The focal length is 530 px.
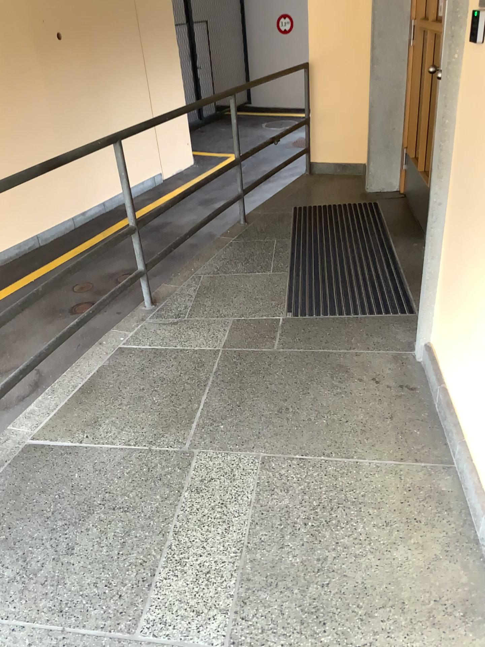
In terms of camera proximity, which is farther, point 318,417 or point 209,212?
point 209,212

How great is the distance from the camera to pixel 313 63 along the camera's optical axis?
4641mm

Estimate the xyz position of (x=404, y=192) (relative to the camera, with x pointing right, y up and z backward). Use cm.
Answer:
(130, 99, -426)

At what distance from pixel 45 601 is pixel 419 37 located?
3.76 metres

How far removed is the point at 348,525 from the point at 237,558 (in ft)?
1.16

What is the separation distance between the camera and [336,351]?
246cm

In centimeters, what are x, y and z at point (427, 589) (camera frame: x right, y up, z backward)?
(50, -74, -145)

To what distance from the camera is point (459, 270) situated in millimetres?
1989

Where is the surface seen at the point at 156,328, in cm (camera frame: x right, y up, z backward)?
(-45, -6, -282)

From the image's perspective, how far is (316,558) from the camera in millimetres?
1549

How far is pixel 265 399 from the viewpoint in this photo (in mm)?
2215

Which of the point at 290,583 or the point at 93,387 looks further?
the point at 93,387

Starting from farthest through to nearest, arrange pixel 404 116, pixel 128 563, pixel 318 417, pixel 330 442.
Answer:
pixel 404 116
pixel 318 417
pixel 330 442
pixel 128 563

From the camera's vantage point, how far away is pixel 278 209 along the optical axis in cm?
426

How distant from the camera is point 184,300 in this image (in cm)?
305

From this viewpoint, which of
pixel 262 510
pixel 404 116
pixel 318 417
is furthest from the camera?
pixel 404 116

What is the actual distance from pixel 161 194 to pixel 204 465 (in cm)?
171

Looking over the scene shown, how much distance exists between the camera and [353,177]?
4848 millimetres

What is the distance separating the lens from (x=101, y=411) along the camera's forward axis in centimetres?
226

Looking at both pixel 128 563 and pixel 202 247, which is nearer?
pixel 128 563

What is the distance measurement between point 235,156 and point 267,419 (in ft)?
7.47

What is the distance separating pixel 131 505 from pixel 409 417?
1066 mm

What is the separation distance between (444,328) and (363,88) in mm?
3067
